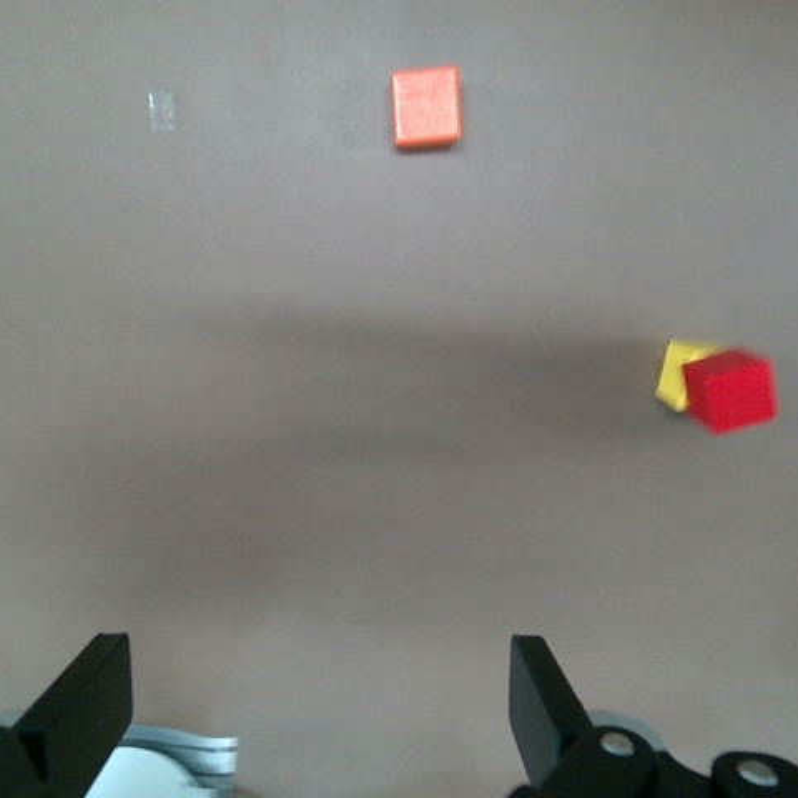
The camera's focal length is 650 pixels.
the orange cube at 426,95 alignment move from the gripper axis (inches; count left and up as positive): (-2, 10)
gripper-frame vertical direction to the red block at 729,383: up
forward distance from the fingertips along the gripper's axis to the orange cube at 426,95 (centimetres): 33
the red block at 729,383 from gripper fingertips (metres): 0.44
